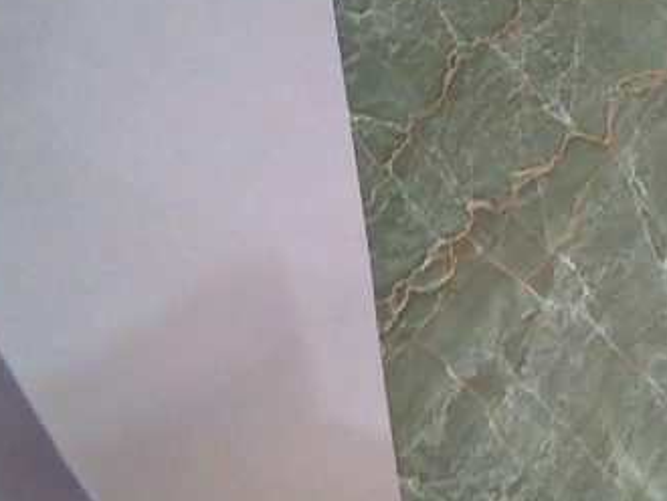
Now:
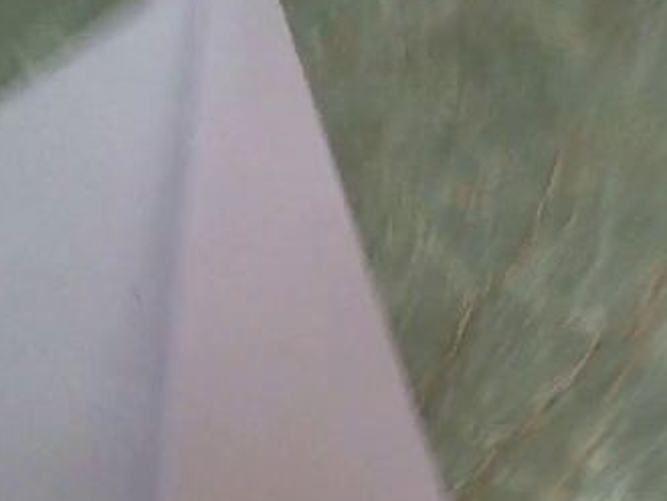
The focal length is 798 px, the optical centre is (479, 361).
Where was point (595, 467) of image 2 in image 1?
[564, 267]
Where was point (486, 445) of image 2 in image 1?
[465, 209]
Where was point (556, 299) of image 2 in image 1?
[536, 84]
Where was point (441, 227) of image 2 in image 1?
out of view
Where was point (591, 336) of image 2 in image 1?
[564, 132]
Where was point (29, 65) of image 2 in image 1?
out of view
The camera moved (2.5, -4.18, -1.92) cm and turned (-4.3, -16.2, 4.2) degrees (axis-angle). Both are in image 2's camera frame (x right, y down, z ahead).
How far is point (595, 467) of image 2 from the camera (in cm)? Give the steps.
In image 1: (564, 267)
Lens distortion: small
Corrected for the turn = (564, 267) rotated by (4.3, 16.2, -4.2) degrees = (798, 181)
Disparity in y = 181 - 467 = -286 px
Pixels from centre = 181 - 361 = -180 px
Depth = (focal length × move down - pixels from centre × move ahead) / disparity = (798 × (-4.18) - (-180) × (-1.92)) / (-286) = (-3335.64 - 345.6) / (-286) = -3681.24 / (-286) = 12.9 cm
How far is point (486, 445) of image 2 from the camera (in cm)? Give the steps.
In image 1: (465, 209)
Lens distortion: small
Corrected for the turn = (465, 209) rotated by (4.3, 16.2, -4.2) degrees = (683, 132)
Disparity in y = 132 - 445 = -313 px
Pixels from centre = 132 - 361 = -229 px
Depth = (focal length × move down - pixels from centre × move ahead) / disparity = (798 × (-4.18) - (-229) × (-1.92)) / (-313) = (-3335.64 - 439.68) / (-313) = -3775.32 / (-313) = 12.1 cm
